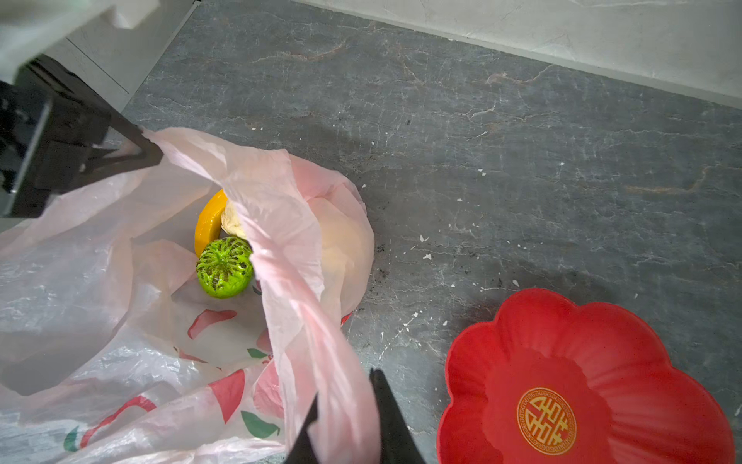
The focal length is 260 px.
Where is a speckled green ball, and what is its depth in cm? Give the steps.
Position in the image: (225, 273)
Endpoints: (219, 239), (230, 296)
Apparent size = sqrt((230 - 219)^2 + (296 - 239)^2) = 58 px
True size ≈ 6.3 cm
Depth = focal length * true size / apparent size = 260 * 6.3 / 58 = 28.2 cm
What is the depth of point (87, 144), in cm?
15.7
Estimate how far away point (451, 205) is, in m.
0.366
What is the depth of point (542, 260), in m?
0.333
